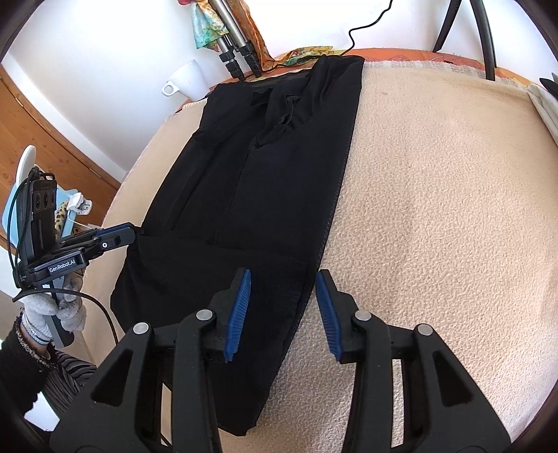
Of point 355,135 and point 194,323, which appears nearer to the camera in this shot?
point 194,323

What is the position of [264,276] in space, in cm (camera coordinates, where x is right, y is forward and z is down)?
(-1.0, 13.0, 3.6)

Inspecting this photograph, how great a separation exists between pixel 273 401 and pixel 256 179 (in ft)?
0.534

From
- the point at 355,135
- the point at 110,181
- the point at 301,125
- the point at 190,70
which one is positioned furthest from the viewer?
the point at 110,181

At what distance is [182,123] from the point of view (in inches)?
14.43

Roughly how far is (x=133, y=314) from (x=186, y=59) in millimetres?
559

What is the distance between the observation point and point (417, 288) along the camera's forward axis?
0.098 m

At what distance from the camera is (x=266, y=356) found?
0.357ft

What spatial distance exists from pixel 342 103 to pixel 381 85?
6.7 centimetres

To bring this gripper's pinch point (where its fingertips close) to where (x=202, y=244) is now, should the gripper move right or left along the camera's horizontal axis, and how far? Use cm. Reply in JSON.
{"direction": "left", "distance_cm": 6.5}

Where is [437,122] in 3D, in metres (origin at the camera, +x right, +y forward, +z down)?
(0.139, 0.137, -0.086)

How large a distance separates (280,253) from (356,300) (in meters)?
0.057

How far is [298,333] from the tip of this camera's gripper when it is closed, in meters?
0.036

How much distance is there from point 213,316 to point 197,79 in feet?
1.679

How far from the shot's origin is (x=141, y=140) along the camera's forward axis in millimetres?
845

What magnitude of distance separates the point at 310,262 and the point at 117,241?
8.12 inches

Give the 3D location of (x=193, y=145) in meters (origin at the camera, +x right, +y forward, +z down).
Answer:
(-0.120, 0.266, -0.102)

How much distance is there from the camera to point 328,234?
139 mm

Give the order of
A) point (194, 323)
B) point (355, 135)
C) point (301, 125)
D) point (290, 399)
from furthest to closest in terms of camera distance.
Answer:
point (301, 125)
point (355, 135)
point (290, 399)
point (194, 323)

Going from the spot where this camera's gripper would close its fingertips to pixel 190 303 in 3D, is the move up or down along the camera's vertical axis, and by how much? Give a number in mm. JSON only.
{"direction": "down", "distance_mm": 27}

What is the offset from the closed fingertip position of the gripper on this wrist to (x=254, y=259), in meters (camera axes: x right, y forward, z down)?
(-0.018, 0.011, -0.010)

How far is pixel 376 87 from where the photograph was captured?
0.624 ft

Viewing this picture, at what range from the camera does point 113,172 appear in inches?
49.18

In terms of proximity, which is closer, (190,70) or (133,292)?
(133,292)

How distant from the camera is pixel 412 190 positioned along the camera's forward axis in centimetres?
12.5

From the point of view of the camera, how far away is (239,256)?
14.7 centimetres

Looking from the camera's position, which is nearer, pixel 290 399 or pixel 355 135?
pixel 290 399
